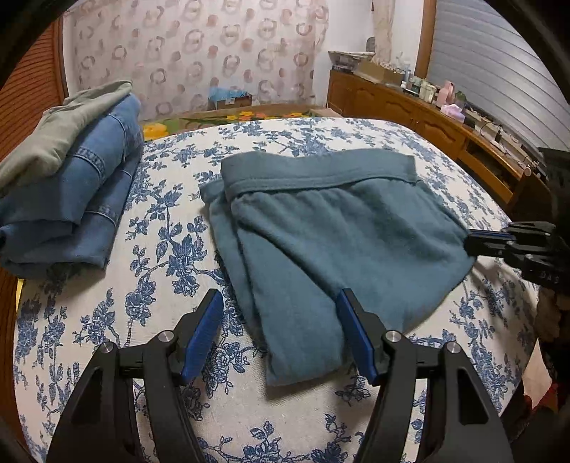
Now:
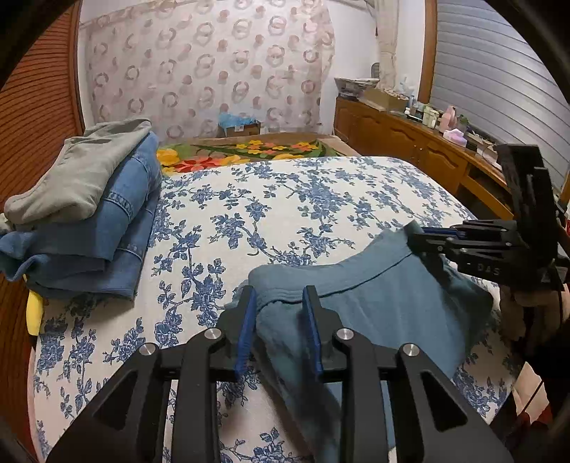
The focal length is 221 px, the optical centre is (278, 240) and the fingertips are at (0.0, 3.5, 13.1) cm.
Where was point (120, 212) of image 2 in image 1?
[89, 168]
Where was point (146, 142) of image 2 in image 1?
[125, 102]
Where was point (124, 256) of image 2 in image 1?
[94, 219]
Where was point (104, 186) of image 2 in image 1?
[73, 141]
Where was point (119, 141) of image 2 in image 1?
[95, 100]
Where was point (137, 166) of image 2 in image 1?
[113, 123]
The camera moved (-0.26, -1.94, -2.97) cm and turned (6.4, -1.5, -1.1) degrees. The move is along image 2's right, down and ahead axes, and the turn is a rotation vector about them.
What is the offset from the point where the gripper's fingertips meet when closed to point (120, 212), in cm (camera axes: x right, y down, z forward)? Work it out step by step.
In image 1: (89, 168)
Lens distortion: too large to triangulate
Depth ~ 15.2 cm
Right of the camera ~ -13.5 cm
Down from the camera ~ -2.4 cm
Offset = (right, down, depth) - fingertips = (-13.5, -2.4, 15.2) - (0.0, 3.5, 13.1) = (-13.5, -5.9, 2.1) cm
Between the fingers? no
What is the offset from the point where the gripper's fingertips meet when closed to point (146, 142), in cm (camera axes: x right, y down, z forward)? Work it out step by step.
In image 1: (125, 102)
Lens distortion: too large to triangulate
Depth ~ 22.2 cm
Right of the camera ~ -16.7 cm
Down from the camera ~ -12.3 cm
Offset = (right, down, depth) - fingertips = (-16.7, -12.3, 22.2) - (0.0, 3.5, 13.1) = (-16.7, -15.8, 9.1) cm
Between the fingers? no
